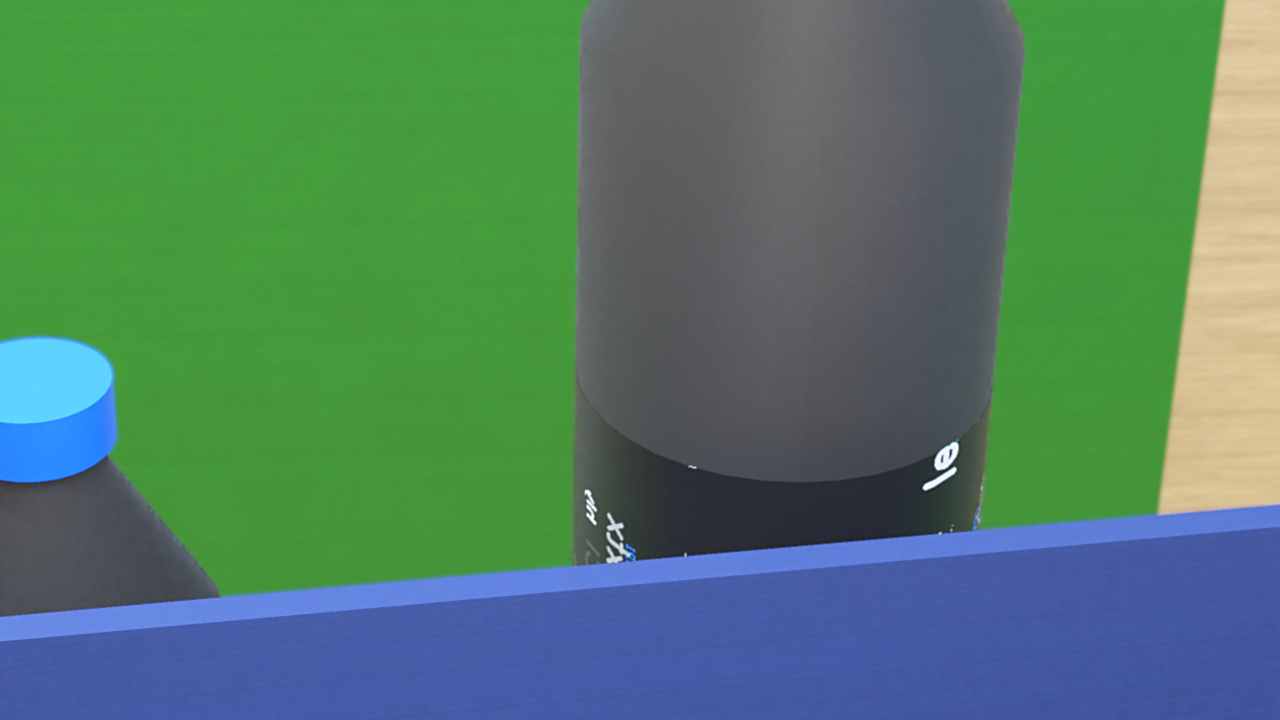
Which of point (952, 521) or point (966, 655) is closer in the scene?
point (966, 655)

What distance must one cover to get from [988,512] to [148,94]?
57.6 centimetres

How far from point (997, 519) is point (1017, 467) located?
1.55 inches

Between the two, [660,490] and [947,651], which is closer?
[947,651]

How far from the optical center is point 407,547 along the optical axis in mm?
1921

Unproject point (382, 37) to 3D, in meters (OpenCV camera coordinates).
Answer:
(-0.142, -0.178, 1.739)

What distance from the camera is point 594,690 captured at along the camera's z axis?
58.2 centimetres

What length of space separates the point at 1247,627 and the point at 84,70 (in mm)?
1228

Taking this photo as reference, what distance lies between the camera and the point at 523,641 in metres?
0.573

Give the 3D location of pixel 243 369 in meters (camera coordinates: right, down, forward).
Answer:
(-0.232, 0.006, 1.845)

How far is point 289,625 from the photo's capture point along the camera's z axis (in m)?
0.561

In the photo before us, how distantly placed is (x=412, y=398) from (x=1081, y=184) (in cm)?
41.2

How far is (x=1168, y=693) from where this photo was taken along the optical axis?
1.994ft

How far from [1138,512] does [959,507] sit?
1318mm

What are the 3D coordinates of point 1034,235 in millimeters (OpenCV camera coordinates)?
(230, -73, 1837)

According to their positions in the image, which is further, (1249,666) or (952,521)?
(952,521)

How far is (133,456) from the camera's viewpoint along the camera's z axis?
1.871 metres

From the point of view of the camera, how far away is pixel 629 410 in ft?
2.084

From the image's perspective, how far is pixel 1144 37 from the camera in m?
1.774

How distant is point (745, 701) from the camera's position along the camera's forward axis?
590mm
